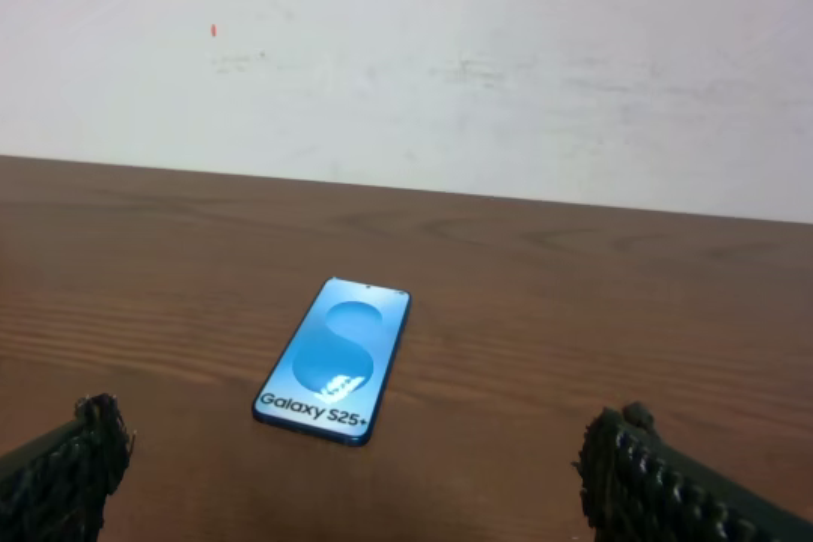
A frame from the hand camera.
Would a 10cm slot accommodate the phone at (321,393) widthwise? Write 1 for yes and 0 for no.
1

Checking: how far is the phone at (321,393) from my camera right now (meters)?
0.309

